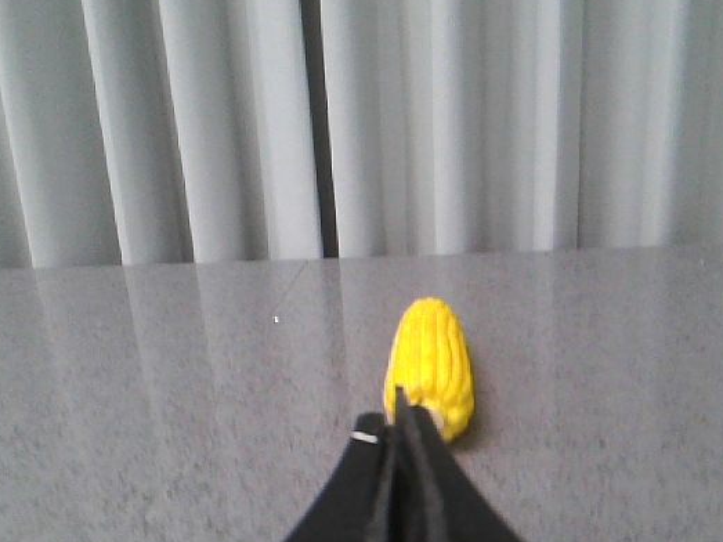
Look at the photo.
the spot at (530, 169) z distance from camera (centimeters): 73.7
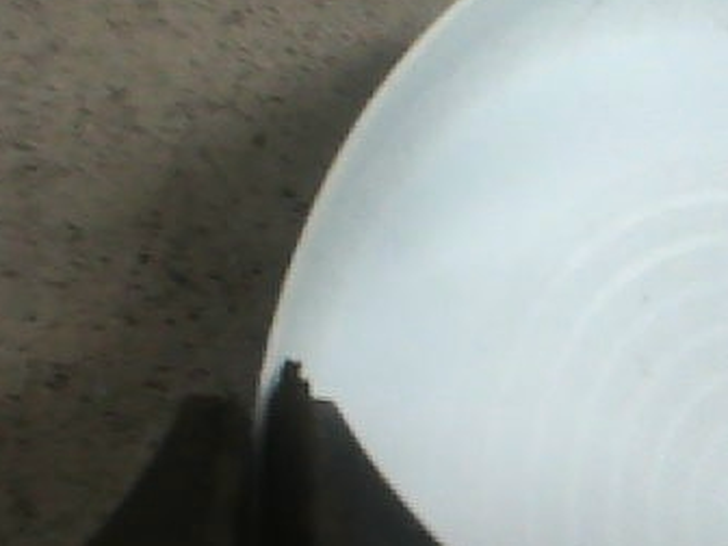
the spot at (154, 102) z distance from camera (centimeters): 22.8
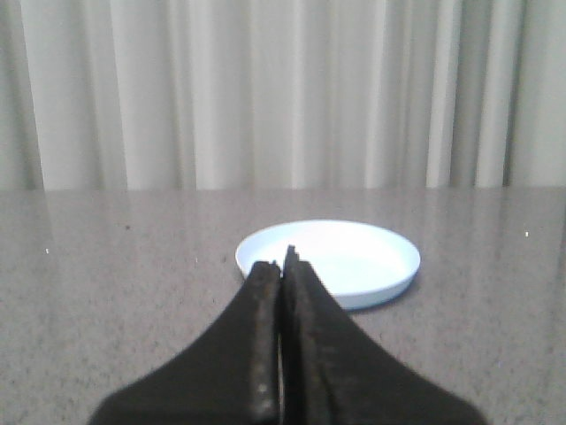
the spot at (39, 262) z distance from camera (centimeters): 48.1
